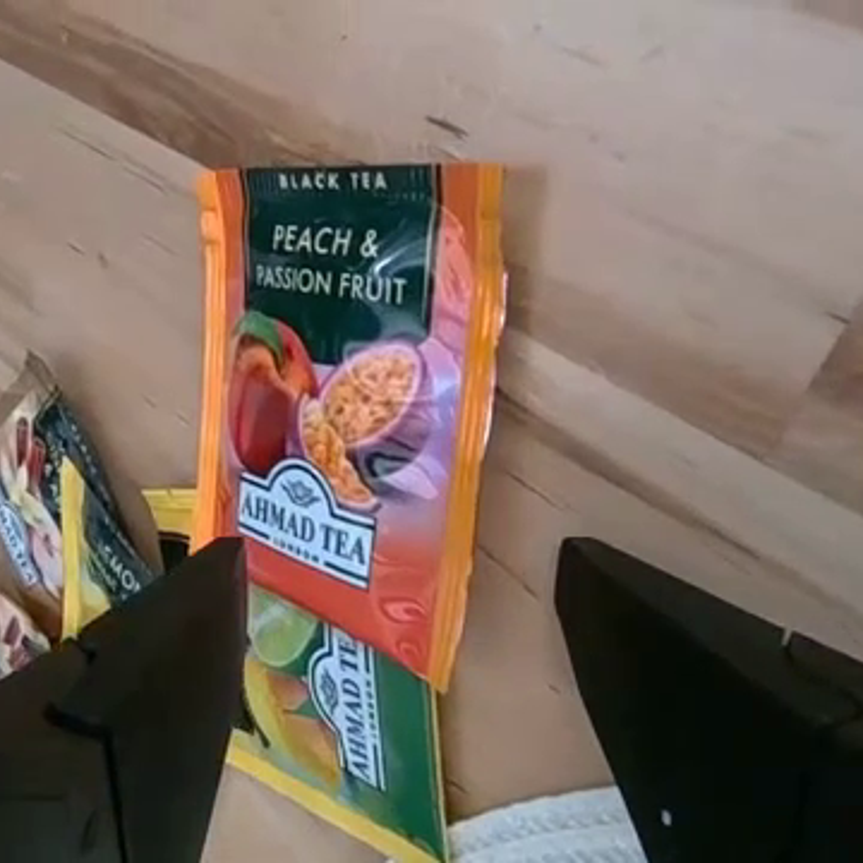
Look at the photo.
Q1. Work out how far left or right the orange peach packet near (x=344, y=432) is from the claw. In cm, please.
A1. left by 1.1

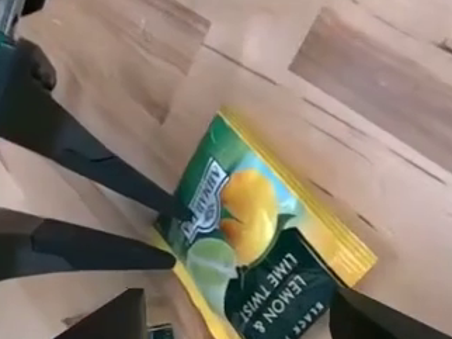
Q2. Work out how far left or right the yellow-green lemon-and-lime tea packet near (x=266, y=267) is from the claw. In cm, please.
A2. right by 1.0

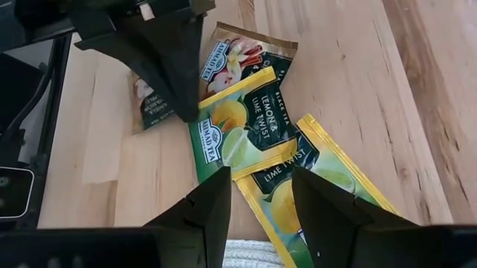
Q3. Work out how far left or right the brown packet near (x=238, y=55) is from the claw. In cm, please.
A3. left by 1.4

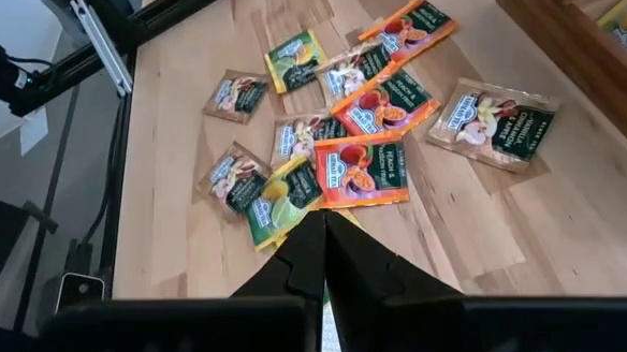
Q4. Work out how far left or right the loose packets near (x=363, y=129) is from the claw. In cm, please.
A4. right by 5.0

